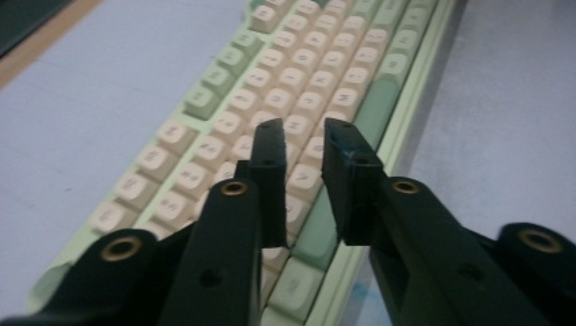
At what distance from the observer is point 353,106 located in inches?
6.77

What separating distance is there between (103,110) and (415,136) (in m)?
0.250

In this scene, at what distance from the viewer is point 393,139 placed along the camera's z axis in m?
0.165

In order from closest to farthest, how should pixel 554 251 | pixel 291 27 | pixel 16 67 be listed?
pixel 554 251
pixel 291 27
pixel 16 67

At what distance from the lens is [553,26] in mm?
213

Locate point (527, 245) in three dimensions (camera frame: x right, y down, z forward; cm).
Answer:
(5.1, 1.7, 6.2)

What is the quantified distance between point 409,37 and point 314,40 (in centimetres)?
6.2

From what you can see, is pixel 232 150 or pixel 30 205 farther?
pixel 30 205

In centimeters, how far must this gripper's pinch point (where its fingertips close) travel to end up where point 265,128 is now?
1.5

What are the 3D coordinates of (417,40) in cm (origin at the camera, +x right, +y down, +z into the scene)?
(8.5, -8.2, 19.4)

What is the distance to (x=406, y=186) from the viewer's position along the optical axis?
82mm

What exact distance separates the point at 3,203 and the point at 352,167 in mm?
270

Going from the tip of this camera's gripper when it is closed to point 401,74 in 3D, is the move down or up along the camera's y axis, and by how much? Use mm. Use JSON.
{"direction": "up", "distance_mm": 50}

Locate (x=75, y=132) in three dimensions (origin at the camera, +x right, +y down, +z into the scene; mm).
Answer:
(-178, -26, 245)

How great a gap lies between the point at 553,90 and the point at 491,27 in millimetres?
69

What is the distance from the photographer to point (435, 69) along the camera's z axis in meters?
0.211

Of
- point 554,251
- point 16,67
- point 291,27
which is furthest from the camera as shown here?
point 16,67

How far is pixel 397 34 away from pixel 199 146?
148 mm

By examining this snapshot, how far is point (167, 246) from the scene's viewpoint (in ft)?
0.221

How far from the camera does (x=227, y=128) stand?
0.565 ft

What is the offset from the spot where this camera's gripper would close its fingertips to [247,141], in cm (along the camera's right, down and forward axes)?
(-2.8, -0.8, 6.0)

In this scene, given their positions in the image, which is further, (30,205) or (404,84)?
(30,205)

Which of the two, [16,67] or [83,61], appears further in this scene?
[16,67]

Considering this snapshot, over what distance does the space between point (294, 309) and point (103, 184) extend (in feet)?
0.555

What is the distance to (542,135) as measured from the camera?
0.564ft

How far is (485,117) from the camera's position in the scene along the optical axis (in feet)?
0.605

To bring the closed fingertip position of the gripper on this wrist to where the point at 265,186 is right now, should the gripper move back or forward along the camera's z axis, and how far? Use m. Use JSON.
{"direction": "back", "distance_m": 0.025}
